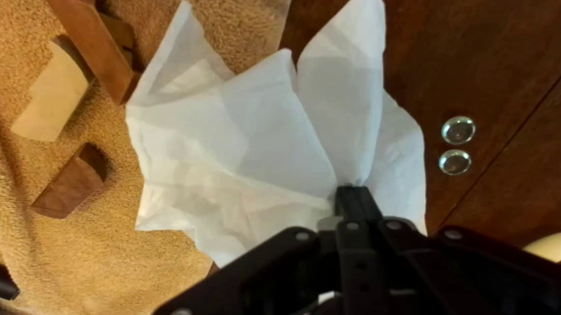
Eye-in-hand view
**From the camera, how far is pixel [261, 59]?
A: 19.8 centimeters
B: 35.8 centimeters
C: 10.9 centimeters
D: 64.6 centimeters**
A

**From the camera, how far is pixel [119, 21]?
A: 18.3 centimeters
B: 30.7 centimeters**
A

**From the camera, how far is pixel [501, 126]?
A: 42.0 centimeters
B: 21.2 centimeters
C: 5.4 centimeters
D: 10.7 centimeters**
B

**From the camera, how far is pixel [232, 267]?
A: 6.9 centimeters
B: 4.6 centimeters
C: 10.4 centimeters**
C

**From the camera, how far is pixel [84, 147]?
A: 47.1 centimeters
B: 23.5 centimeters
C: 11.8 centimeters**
B

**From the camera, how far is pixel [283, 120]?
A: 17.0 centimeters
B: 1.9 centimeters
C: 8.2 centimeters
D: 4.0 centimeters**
A

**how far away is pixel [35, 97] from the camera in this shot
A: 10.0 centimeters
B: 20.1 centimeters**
B

